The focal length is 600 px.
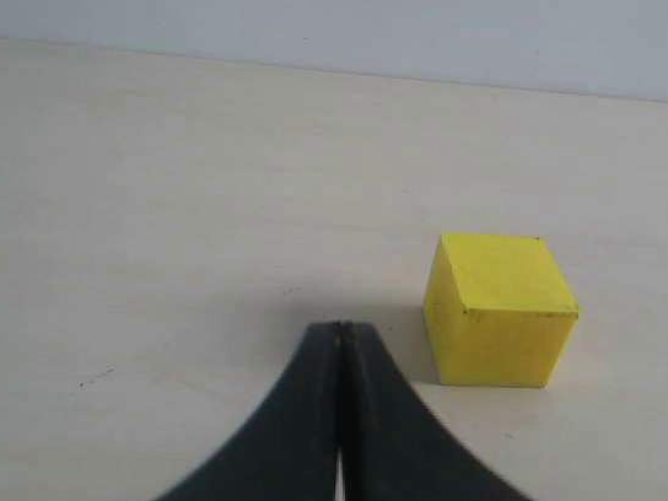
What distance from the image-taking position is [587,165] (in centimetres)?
52.6

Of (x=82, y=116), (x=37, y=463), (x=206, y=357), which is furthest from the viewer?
(x=82, y=116)

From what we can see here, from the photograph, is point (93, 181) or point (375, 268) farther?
point (93, 181)

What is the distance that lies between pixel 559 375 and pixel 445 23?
1.288 ft

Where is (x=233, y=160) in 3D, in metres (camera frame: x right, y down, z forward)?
(-0.082, -0.074, 0.492)

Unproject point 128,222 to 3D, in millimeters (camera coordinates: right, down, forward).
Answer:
(-142, -19, 421)

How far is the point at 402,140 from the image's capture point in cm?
53.7

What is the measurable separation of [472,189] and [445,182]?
0.073 ft

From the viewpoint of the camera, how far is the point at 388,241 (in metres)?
0.425

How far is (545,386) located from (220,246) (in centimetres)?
21.9

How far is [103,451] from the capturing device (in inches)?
11.43

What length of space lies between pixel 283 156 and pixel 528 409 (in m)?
0.281

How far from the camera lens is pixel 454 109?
1.941 feet

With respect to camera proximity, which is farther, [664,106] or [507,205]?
[664,106]

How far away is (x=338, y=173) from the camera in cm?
48.9

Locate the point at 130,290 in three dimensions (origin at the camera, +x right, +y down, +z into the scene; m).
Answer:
(-0.123, 0.024, 0.371)

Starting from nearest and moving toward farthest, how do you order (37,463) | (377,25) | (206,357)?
(37,463) → (206,357) → (377,25)

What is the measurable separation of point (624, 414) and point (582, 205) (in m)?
0.199

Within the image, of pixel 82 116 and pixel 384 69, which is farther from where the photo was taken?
pixel 384 69

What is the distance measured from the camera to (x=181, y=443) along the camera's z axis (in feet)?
0.970

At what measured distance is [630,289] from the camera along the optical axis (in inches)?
15.81

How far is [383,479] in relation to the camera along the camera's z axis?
0.070 meters

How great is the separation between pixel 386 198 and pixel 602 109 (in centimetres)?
29.7
